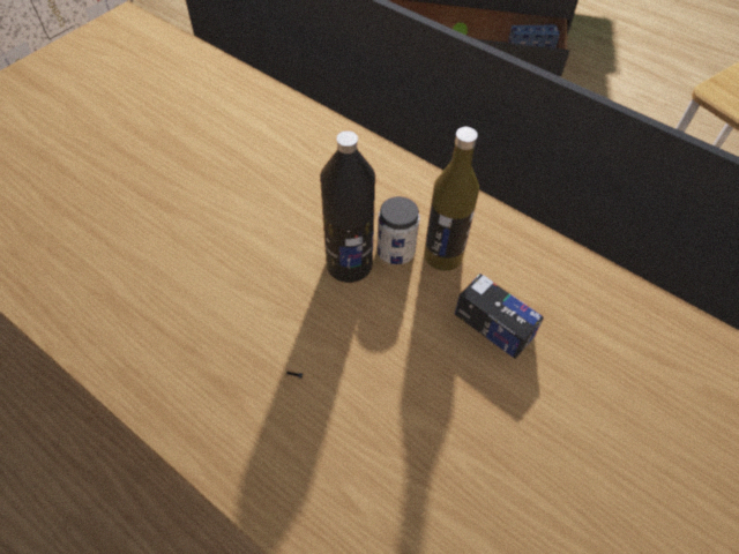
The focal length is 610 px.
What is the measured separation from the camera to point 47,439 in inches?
61.83

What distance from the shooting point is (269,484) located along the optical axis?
90.6cm

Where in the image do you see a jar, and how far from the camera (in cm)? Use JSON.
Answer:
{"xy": [397, 230], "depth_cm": 105.8}

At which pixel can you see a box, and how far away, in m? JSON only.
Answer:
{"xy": [498, 315], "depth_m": 1.002}

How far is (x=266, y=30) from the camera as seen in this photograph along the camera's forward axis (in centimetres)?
165.5

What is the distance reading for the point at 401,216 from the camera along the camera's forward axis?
1056 mm

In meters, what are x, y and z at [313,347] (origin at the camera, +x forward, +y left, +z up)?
(1.038, 0.096, -0.122)

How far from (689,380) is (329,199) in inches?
26.43

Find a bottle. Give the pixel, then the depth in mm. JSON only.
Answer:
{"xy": [348, 211], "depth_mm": 953}

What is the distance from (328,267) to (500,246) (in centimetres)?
33.6

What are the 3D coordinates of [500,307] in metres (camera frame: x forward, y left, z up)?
(1.011, -0.219, -0.051)

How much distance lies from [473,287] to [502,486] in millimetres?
321

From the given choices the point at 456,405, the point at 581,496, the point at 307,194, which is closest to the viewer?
the point at 581,496

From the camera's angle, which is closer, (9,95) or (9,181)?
(9,181)

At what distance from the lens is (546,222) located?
57.70 inches

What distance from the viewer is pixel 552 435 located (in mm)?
956

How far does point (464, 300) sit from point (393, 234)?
6.69 inches

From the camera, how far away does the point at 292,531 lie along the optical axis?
2.849ft

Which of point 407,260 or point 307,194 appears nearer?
point 407,260

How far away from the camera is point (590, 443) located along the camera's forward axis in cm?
94.9
